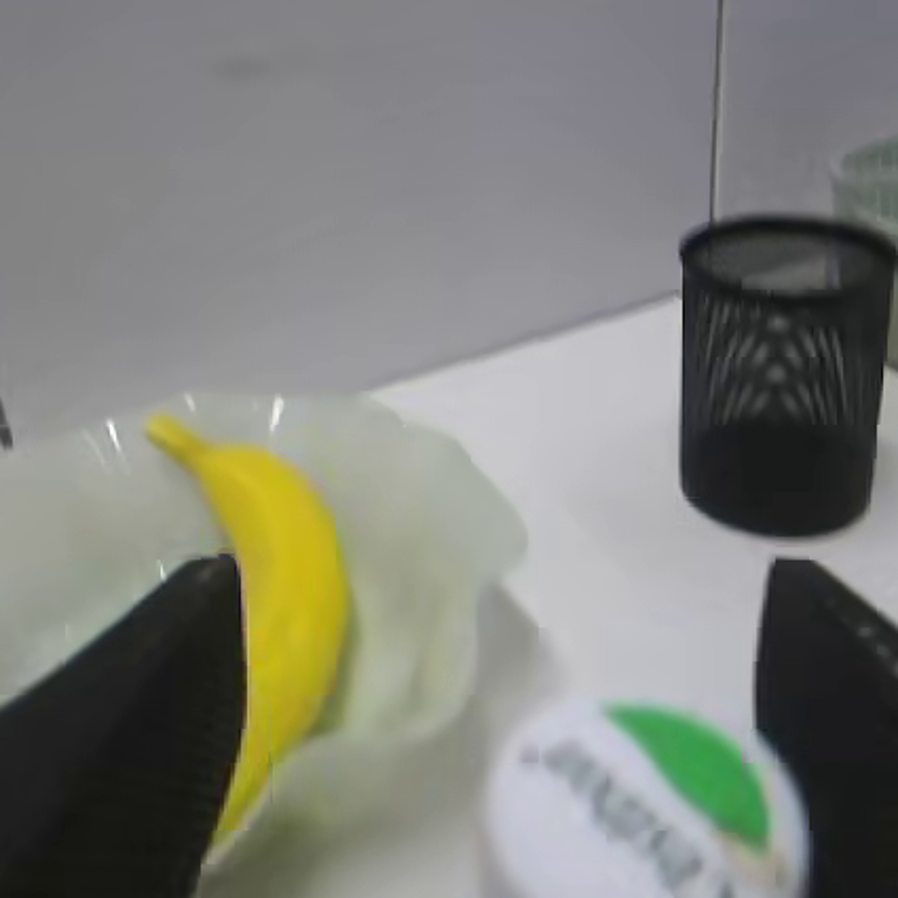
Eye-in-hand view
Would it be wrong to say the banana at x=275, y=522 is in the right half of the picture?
yes
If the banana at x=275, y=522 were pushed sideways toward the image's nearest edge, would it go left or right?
left
